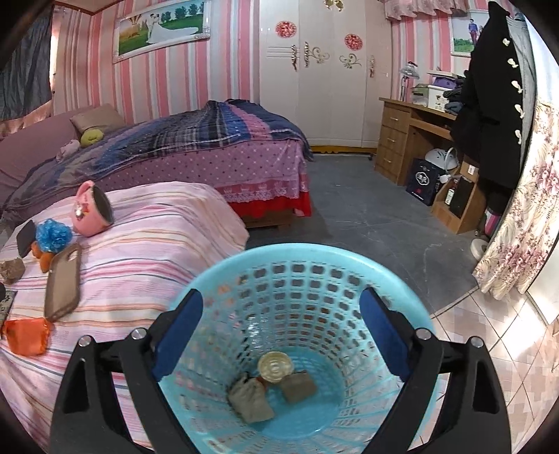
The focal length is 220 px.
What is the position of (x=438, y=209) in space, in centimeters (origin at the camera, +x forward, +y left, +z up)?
(123.6, -113.2, 14.5)

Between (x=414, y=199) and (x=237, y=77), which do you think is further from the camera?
(x=237, y=77)

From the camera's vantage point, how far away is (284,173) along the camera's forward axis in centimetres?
86.1

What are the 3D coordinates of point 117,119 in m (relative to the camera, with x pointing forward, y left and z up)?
(1.873, 2.050, 1.387)

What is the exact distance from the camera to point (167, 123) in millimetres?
1222

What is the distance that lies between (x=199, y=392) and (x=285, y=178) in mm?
810

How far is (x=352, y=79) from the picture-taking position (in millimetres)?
1851

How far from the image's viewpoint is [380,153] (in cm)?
180.9

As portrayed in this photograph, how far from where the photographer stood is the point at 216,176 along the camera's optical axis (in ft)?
2.720

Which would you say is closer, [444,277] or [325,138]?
[444,277]

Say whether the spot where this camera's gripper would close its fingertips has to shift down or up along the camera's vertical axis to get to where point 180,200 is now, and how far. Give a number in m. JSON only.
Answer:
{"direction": "up", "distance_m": 0.086}

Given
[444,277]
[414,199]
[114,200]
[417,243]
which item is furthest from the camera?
[414,199]

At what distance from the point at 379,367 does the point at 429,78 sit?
7.729 ft

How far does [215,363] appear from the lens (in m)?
0.224

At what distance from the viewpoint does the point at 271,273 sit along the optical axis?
0.255 meters

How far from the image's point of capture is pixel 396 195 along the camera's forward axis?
1505 millimetres

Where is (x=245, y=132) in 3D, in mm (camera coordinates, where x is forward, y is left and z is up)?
(797, 140, 389)

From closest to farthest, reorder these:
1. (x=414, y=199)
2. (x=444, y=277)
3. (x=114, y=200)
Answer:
(x=114, y=200), (x=444, y=277), (x=414, y=199)

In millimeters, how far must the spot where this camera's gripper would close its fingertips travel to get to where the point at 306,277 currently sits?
140

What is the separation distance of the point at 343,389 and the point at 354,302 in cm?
18.0

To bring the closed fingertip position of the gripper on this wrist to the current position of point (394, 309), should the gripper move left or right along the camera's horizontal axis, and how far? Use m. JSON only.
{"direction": "right", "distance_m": 0.121}

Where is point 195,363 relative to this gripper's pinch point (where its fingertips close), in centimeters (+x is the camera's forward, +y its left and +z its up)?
(5.4, 9.1, -10.6)

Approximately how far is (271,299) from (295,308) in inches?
1.66

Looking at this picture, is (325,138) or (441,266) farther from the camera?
(325,138)

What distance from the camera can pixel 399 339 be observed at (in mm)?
68

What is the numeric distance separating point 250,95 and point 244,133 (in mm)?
2013

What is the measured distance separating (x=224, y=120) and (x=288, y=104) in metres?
1.250
